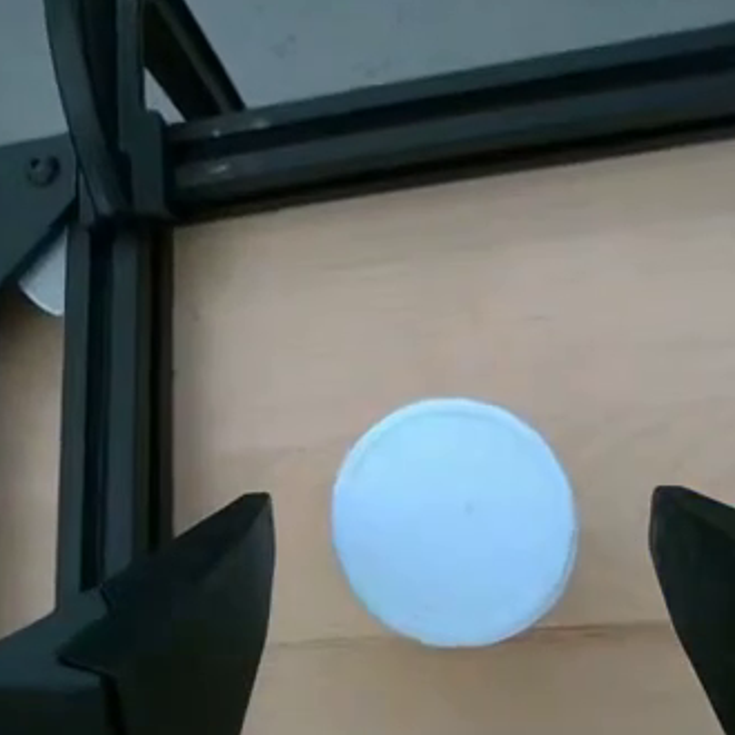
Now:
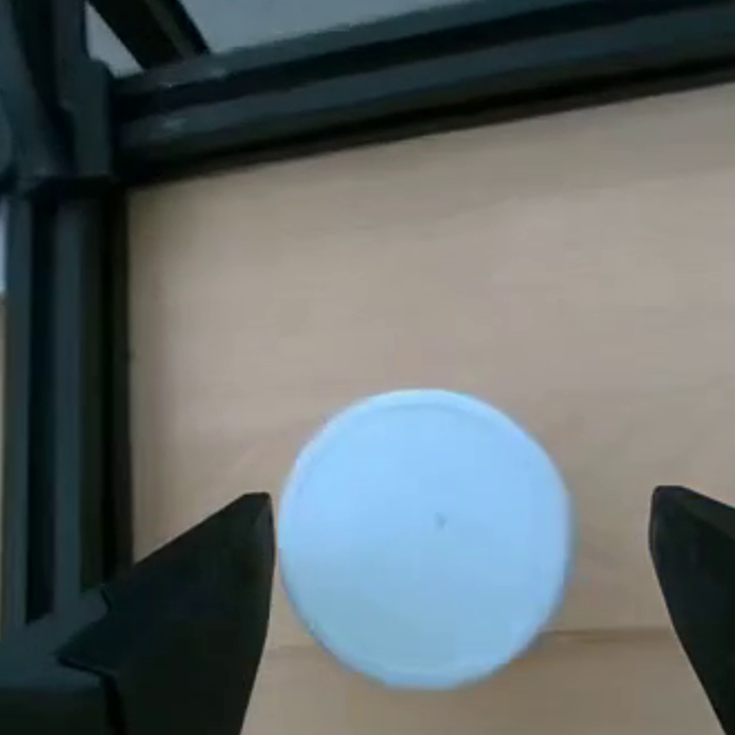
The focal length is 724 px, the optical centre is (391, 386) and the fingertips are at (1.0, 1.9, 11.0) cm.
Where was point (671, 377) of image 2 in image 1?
[666, 396]
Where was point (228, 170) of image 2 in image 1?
[263, 211]
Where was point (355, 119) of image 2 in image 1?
[382, 167]
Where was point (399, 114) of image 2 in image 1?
[422, 164]
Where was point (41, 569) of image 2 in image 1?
[93, 568]
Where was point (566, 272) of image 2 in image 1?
[571, 304]
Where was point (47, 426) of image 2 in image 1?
[102, 436]
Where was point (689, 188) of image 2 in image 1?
[678, 233]
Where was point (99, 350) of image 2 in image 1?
[149, 368]
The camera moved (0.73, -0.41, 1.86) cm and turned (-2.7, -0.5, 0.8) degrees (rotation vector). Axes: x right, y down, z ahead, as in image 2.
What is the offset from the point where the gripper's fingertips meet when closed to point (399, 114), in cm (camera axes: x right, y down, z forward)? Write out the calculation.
Match in image 1: (422, 164)
Lens distortion: small
Without the rotation = (422, 164) rotated by (2.7, 0.5, -0.8) degrees = (425, 126)
Shift in x = 425 - 399 = 26 px
Pixels from centre = 425 - 391 = 34 px
Depth = (focal length * move right - pixels from centre * move ahead) / shift = (724 * 0.73 - 34 * 1.86) / 26 = (528.52 - 63.24) / 26 = 465.28 / 26 = 17.9 cm
Right of the camera = (x - centre x) * depth / focal length = (399 - 391) * 17.9 / 724 = 0.2 cm
Down from the camera = (y - centre y) * depth / focal length = (114 - 386) * 17.9 / 724 = -6.7 cm
Offset = (right, down, depth) - fingertips = (0.2, -6.7, 17.9) - (1.0, 1.9, 11.0) = (-0.8, -8.6, 6.9) cm
Is that point where the fingertips would close? no
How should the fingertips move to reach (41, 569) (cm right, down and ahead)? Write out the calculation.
Match in image 1: (93, 568)
Lens distortion: small
Without the rotation = (93, 568) rotated by (2.7, 0.5, -0.8) degrees = (106, 536)
Shift in x = 106 - 41 = 65 px
Pixels from centre = 106 - 391 = -285 px
Depth = (focal length * move right - pixels from centre * move ahead) / shift = (724 * 0.73 - (-285) * 1.86) / 65 = (528.52 - (-530.1)) / 65 = 1058.62 / 65 = 16.3 cm
Right of the camera = (x - centre x) * depth / focal length = (41 - 391) * 16.3 / 724 = -7.9 cm
Down from the camera = (y - centre y) * depth / focal length = (569 - 386) * 16.3 / 724 = 4.1 cm
Offset = (right, down, depth) - fingertips = (-7.9, 4.1, 16.3) - (1.0, 1.9, 11.0) = (-8.9, 2.2, 5.3) cm
Is that point where the fingertips would close? no
